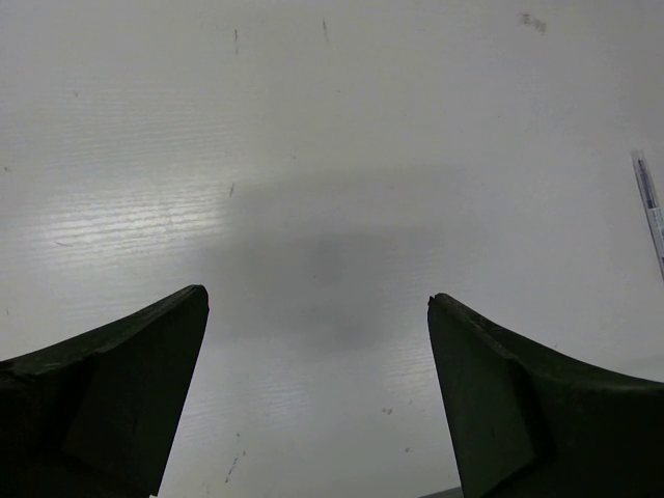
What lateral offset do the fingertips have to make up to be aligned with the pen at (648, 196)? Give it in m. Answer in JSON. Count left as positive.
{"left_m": -0.294}
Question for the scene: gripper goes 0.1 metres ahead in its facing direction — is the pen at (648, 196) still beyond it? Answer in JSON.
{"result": true}
